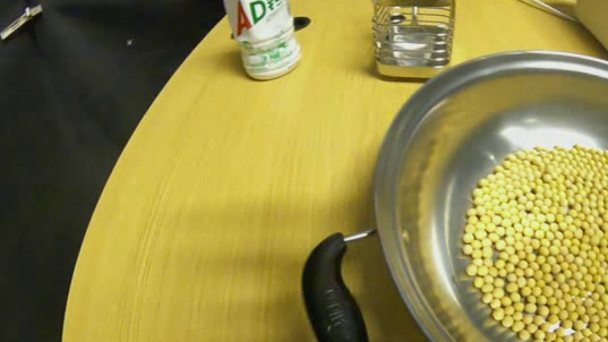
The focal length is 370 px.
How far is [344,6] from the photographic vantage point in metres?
0.535

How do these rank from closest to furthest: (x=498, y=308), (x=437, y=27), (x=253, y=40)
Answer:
(x=498, y=308) < (x=437, y=27) < (x=253, y=40)

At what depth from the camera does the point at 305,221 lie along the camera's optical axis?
262 mm

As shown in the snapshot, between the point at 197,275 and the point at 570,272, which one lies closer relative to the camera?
the point at 570,272

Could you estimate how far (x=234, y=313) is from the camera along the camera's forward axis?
224 mm

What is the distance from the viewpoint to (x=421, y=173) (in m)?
0.212

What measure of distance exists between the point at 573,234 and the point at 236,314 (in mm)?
234

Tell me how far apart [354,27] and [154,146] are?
0.995 ft

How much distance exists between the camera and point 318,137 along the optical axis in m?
0.320

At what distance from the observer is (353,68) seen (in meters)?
0.391

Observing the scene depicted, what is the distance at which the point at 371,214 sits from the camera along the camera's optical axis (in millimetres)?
254

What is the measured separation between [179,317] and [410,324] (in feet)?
0.522

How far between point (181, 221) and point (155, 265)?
0.045 meters

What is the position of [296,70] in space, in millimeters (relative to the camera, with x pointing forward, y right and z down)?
(410, -16, -128)

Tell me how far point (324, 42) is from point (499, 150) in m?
0.296

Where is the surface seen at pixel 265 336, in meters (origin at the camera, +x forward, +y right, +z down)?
(0.208, -0.031, 0.112)

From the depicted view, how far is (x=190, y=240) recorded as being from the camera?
0.273m

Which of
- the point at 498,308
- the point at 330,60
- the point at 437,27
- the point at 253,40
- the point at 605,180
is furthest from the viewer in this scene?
the point at 330,60

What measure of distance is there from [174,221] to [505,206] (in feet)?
0.833

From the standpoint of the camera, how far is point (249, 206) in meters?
0.282

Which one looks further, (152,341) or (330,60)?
(330,60)

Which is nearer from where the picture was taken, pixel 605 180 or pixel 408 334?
pixel 408 334

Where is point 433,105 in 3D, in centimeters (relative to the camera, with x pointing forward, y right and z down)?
(21.4, 7.7, -4.7)
